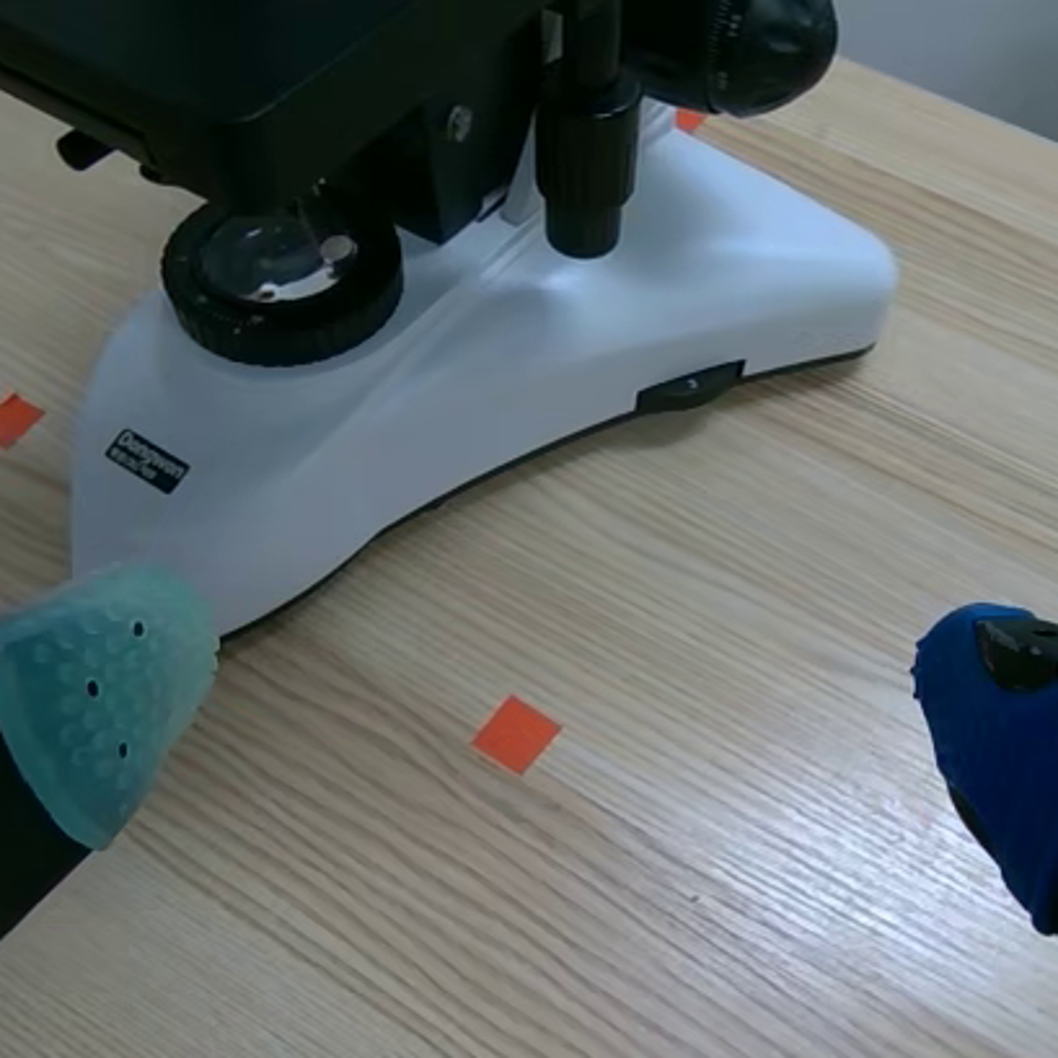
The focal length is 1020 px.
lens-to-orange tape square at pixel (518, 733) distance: 301 millimeters
